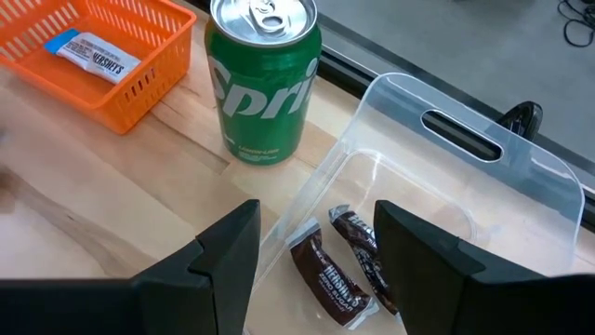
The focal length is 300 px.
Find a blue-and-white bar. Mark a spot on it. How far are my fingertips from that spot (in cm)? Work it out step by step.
Where the fingertips would meet: at (326, 218), depth ≈ 10.9 cm
Blue-and-white bar: at (93, 54), depth ≈ 26.5 cm
Ahead = object depth − fingertip depth = 26.5 − 10.9 = 15.6 cm
Right of the fingertips ≈ -18.9 cm
Down from the fingertips ≈ -11.7 cm
Distance = √(ahead² + right² + down²) = √(15.6² + (-18.9)² + (-11.7)²) = 27.2 cm
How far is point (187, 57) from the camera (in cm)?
26.4
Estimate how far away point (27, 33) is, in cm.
26.3
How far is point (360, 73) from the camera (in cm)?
28.7
